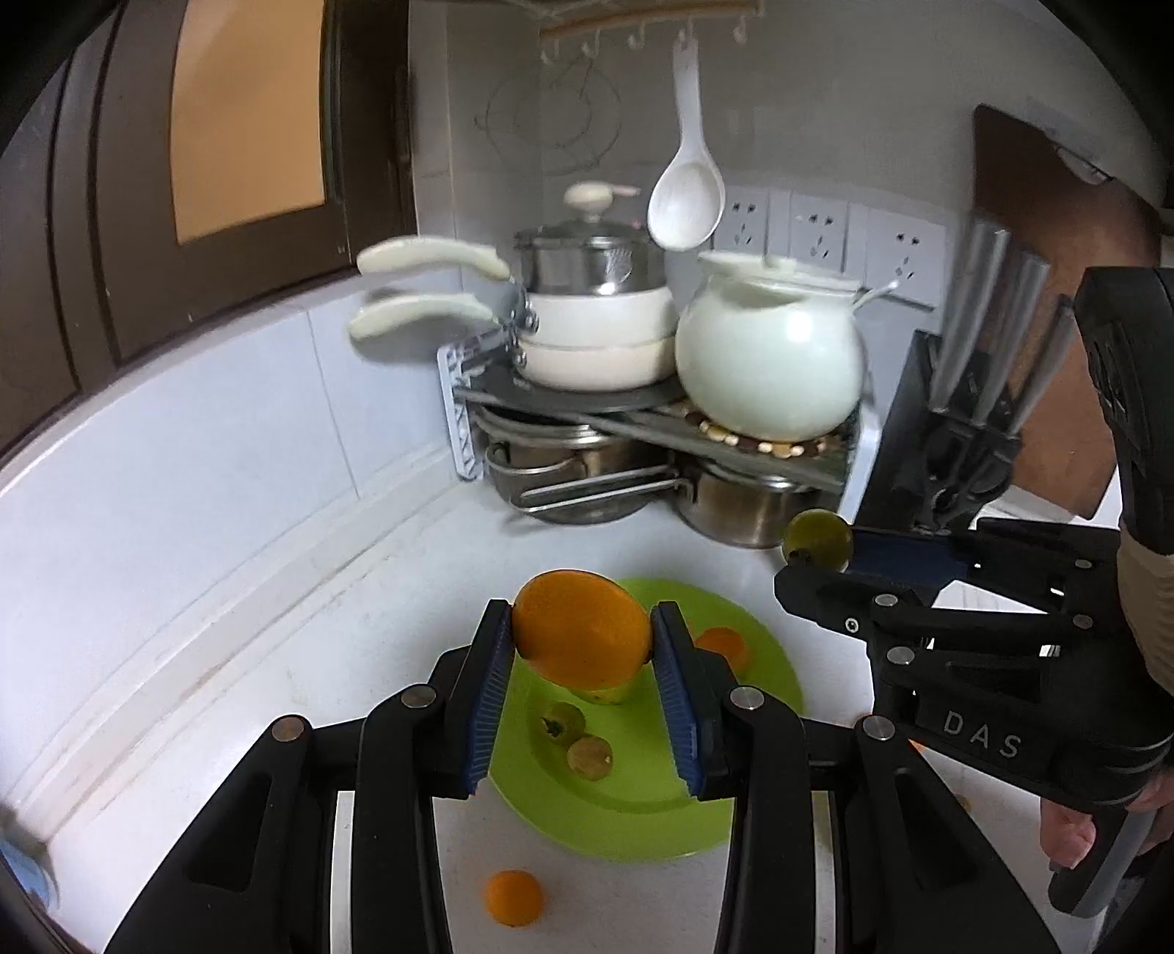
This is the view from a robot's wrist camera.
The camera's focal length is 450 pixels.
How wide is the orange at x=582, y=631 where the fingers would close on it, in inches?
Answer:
1.4 inches
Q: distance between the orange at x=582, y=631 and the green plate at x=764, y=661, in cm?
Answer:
24.6 centimetres
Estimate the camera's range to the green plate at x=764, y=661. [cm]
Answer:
29.2 centimetres
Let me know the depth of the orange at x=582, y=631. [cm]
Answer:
10.2 centimetres
